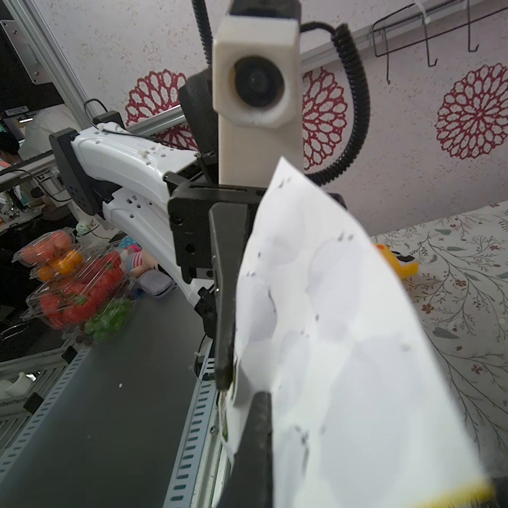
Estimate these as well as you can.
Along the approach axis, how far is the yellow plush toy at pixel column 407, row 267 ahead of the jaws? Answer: around 34.4 centimeters
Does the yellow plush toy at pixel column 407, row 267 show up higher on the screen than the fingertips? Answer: yes
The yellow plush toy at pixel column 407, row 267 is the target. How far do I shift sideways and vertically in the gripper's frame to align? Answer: right: 21.8 centimeters / down: 14.5 centimeters
